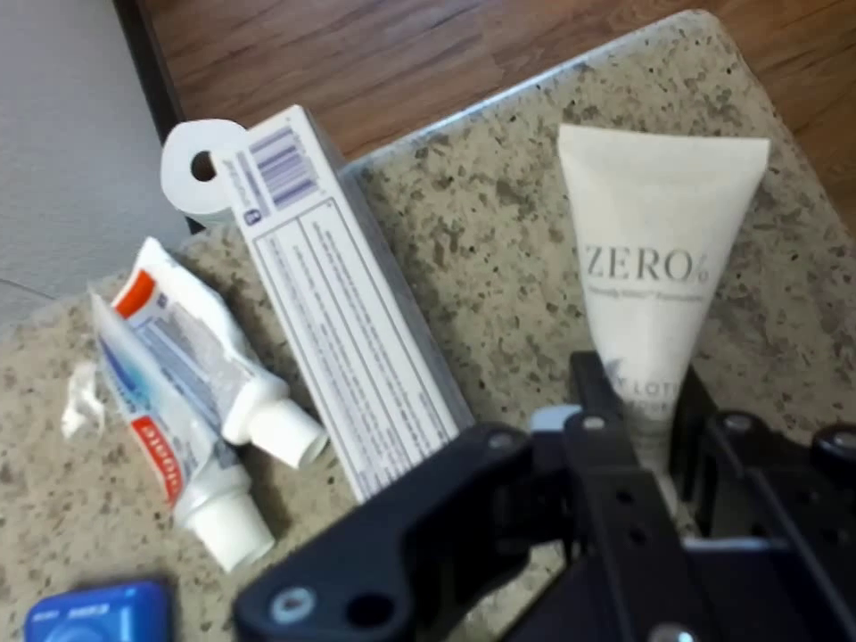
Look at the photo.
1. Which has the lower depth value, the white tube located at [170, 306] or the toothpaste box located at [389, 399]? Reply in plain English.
Checking the white tube located at [170, 306] against the toothpaste box located at [389, 399], the one with less depth is the toothpaste box.
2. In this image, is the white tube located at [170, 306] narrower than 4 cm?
Yes
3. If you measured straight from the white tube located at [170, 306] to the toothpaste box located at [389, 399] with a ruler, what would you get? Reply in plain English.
As the crow flies, the white tube located at [170, 306] to the toothpaste box located at [389, 399] is 4 in.
